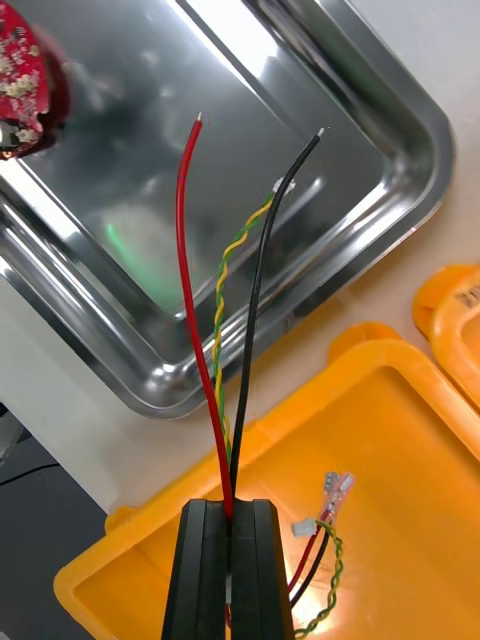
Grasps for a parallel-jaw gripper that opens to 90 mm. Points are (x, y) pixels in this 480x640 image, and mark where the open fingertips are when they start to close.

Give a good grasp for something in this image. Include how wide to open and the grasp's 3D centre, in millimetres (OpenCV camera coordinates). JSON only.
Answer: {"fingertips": [[247, 225], [293, 236]], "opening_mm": 27, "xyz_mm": [22, -51, 226]}

